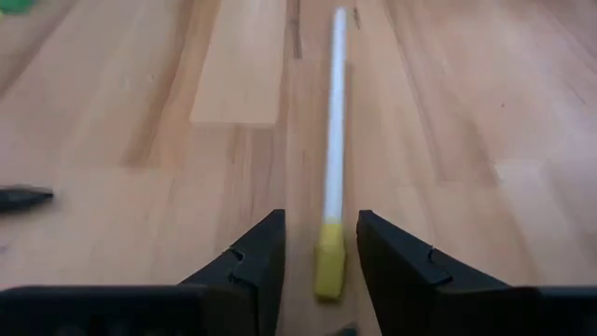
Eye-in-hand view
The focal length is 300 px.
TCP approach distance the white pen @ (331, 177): 0.8 in.
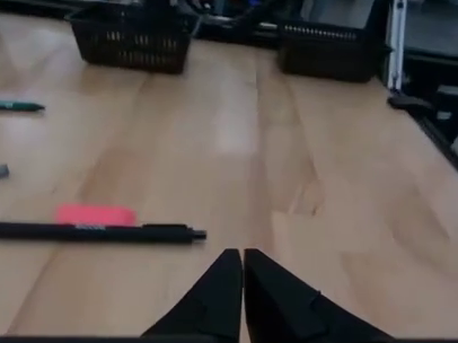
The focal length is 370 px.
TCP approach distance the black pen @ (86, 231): 4.5 in.
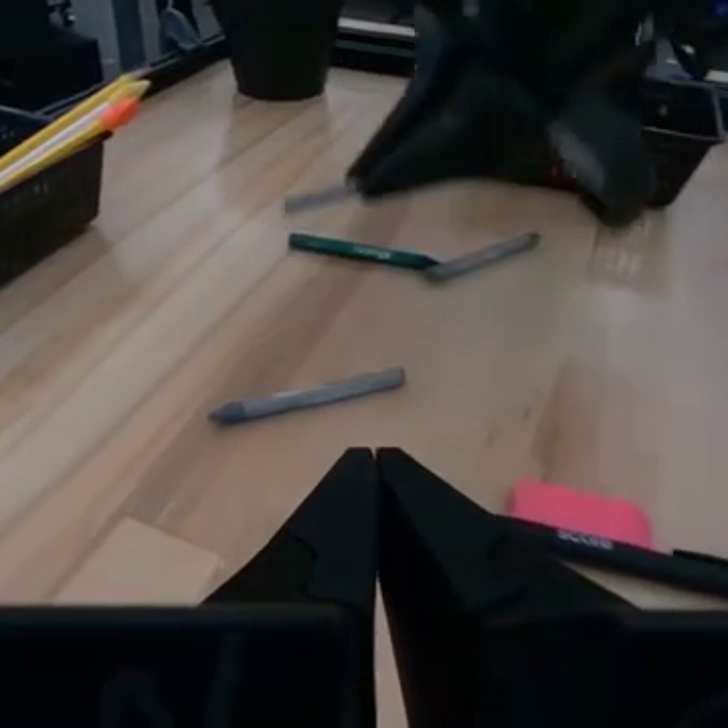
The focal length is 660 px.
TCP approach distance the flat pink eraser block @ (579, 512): 4.3 in.
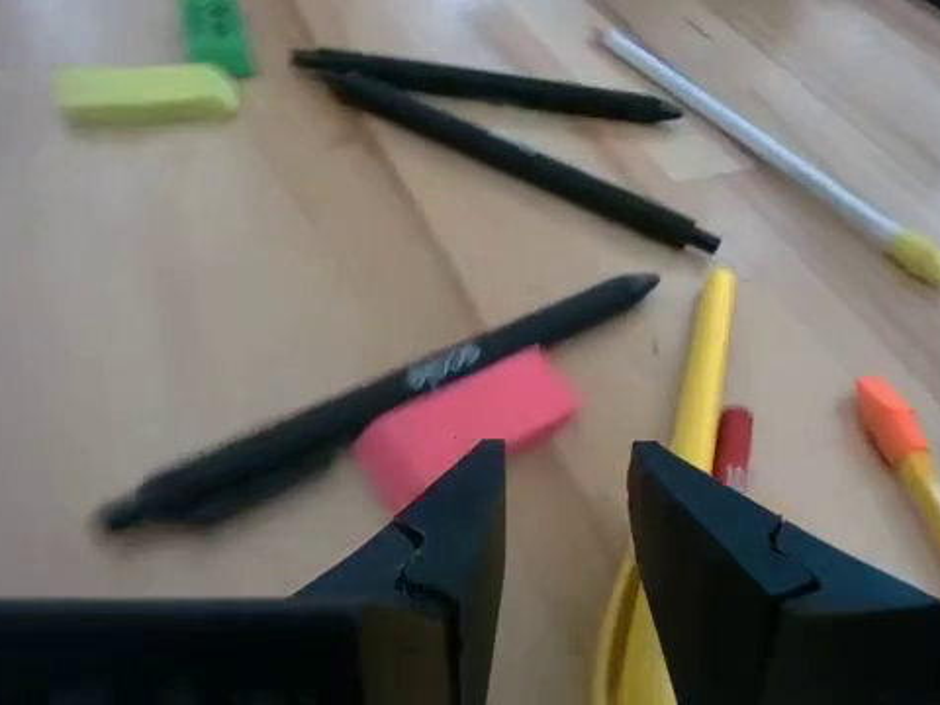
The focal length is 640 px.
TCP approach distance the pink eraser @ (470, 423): 1.2 in.
